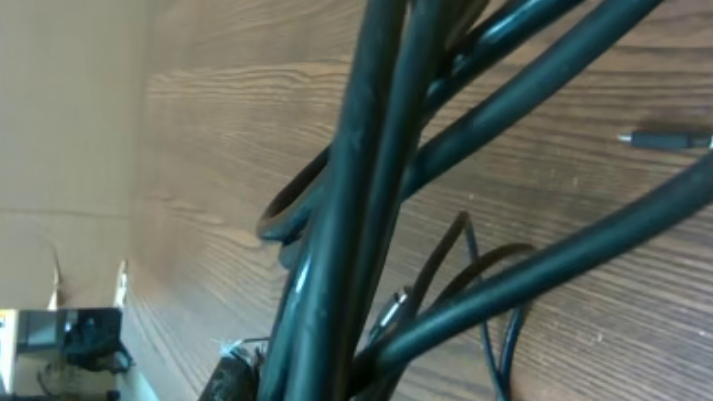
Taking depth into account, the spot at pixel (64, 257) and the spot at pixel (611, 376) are 812 mm apart.
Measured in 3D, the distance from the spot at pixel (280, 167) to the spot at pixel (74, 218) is 505 mm.
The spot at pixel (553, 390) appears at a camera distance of 291 mm.
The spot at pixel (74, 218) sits 864 mm from the camera.
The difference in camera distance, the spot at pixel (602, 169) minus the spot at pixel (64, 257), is -589 mm.
